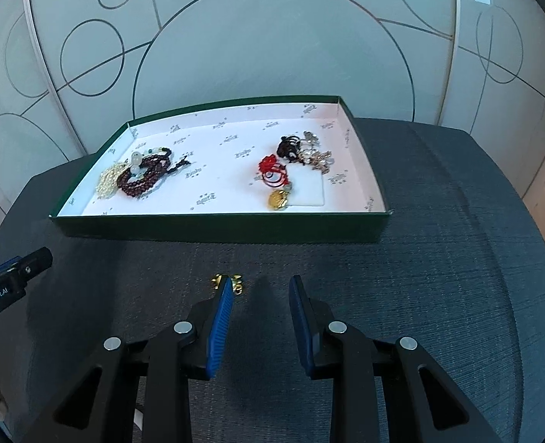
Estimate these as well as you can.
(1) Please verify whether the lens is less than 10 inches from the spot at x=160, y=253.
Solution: Yep.
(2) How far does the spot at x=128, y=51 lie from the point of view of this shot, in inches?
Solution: 9.5
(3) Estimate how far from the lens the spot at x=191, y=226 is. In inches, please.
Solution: 6.5
